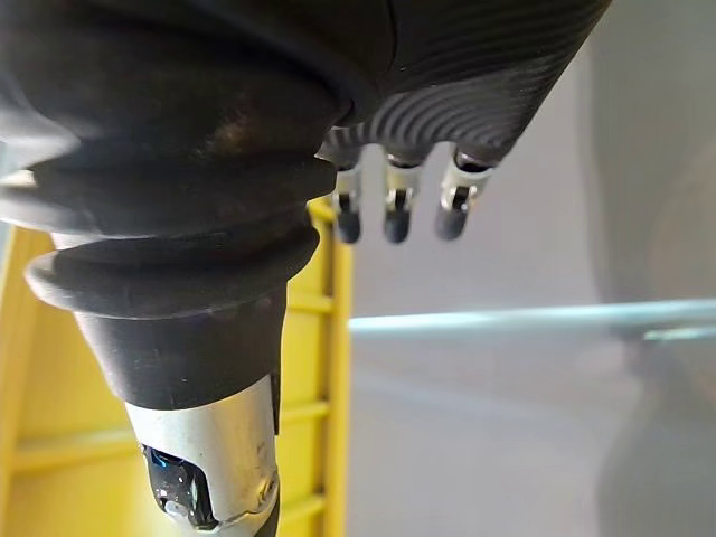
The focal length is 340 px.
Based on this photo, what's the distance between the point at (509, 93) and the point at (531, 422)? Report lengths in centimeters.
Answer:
About 80.1 cm.
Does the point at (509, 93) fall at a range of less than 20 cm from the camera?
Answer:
Yes.
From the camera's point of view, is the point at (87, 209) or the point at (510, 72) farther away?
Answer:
The point at (510, 72).
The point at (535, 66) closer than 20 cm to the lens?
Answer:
Yes.
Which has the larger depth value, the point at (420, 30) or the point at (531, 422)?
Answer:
The point at (531, 422).
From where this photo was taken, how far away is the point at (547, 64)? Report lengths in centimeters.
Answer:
About 7.5 cm.
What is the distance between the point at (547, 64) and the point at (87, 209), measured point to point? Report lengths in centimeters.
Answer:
About 9.3 cm.
